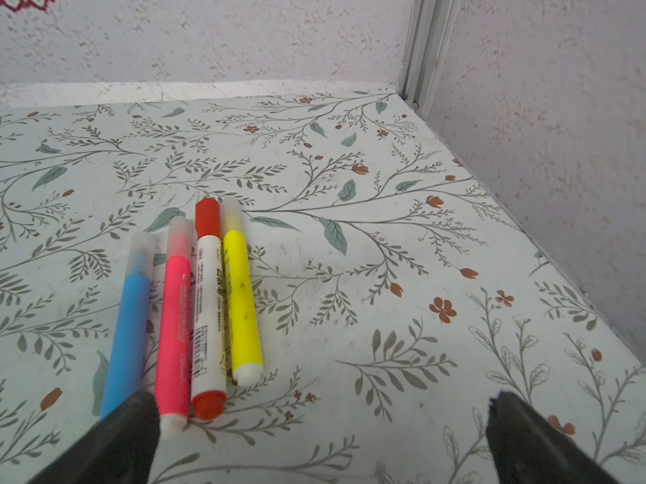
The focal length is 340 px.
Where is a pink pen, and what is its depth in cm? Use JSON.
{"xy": [175, 326], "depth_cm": 18.7}
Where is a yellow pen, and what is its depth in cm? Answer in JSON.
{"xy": [241, 305], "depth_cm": 19.7}
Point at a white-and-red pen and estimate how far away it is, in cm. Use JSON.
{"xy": [207, 310], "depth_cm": 19.2}
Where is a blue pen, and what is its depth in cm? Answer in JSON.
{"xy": [128, 332], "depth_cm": 18.1}
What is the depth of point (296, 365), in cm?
18.9
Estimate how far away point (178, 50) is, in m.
0.41
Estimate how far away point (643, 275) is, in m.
0.25
